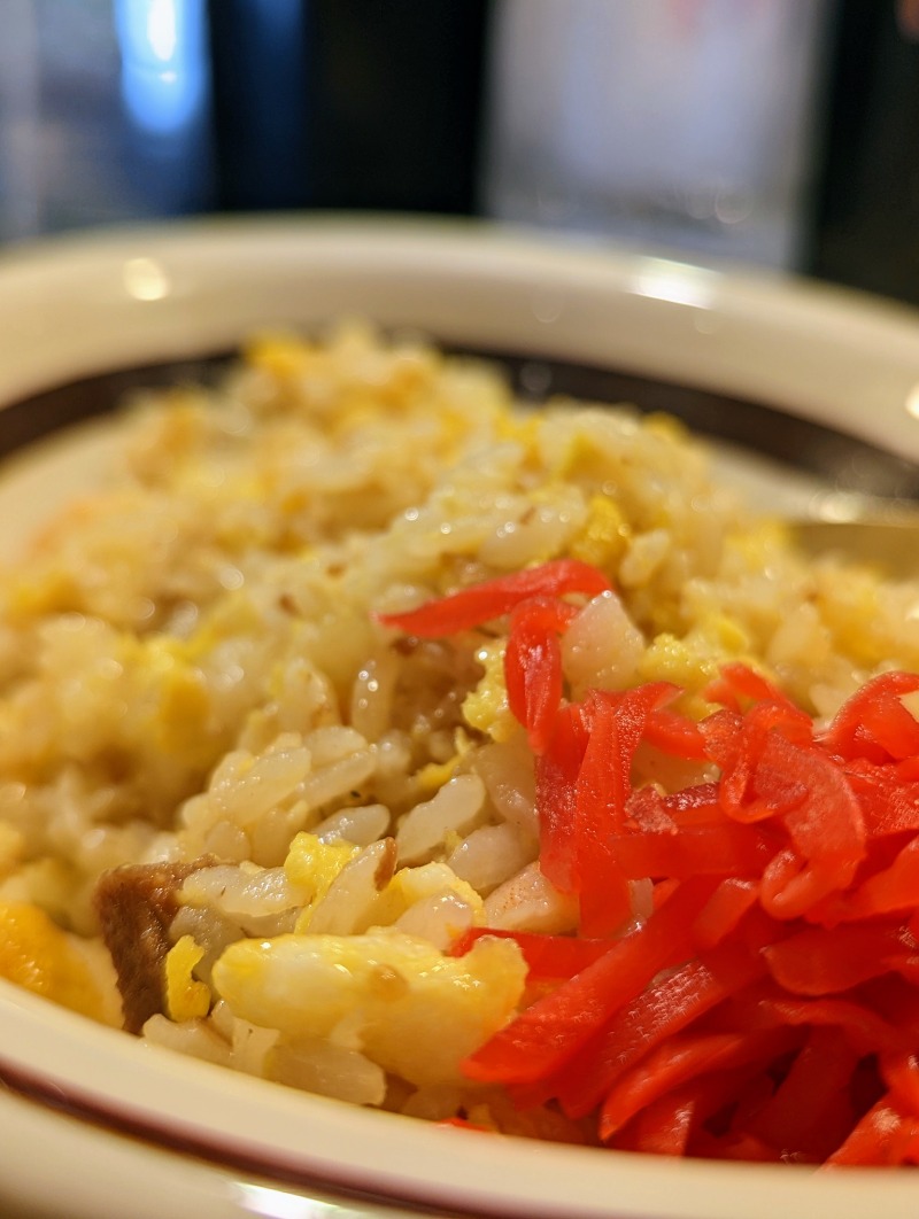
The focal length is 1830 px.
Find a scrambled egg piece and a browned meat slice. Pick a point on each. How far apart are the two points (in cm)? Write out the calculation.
Scrambled egg piece: pixel (377, 995), depth: about 13.1 cm
Browned meat slice: pixel (140, 930), depth: about 14.8 cm
Difference in the image plane: about 2.0 cm
Depth difference = 14.8 - 13.1 = 1.7 cm
Straight-line distance = sqrt(difference in the image plane^2 + depth difference^2) = sqrt(2.0^2 + 1.7^2) = 2.6 cm
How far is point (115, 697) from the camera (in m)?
0.19
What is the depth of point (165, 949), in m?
0.15
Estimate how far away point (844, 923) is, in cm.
13.4
